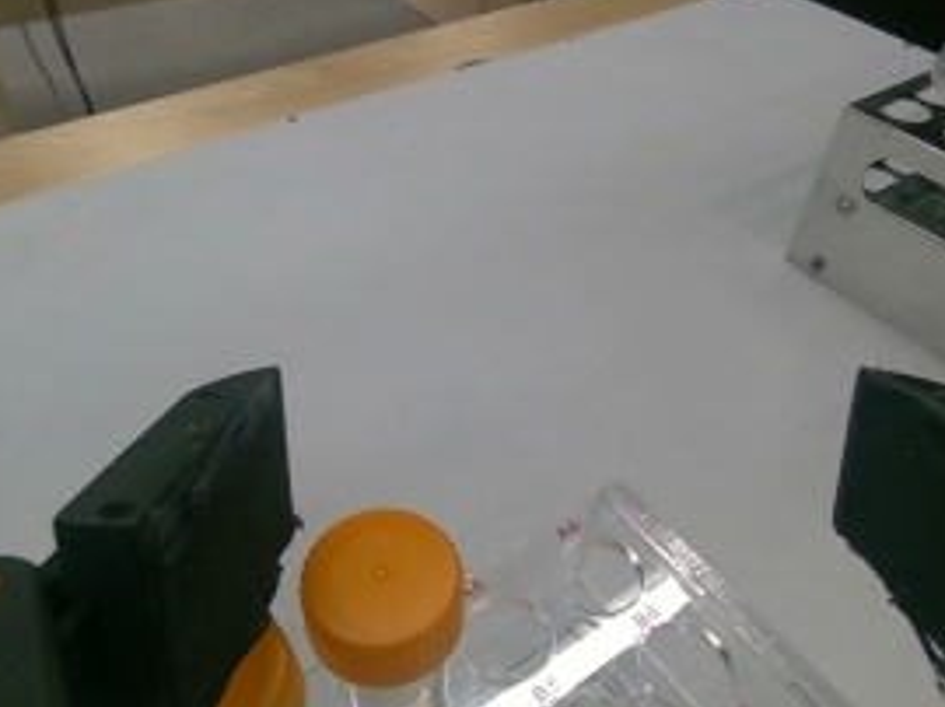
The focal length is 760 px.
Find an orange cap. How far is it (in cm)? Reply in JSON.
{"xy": [379, 575], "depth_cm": 9.6}
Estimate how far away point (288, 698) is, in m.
0.08
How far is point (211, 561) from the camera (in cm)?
7.2
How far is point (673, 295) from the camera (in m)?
0.33
